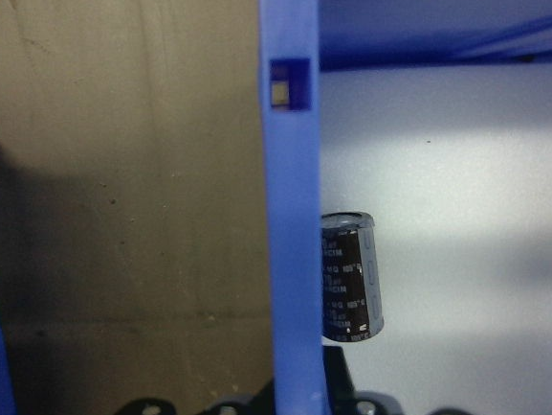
1. The surface at 45,293 closer than 500 mm to the lens? Return a boolean.
true
2. Depth reading at the surface at 533,63, in mm? Digits only.
235
3. Tell me if the surface at 231,182 is beyond 630 mm from the camera. Return a boolean.
false
4. Measure the straight-line distance from the surface at 258,187 to the surface at 100,148. Answer in mm. Digits only.
92
5. Camera-to-surface at 539,240 range, in mm? Digits only.
254
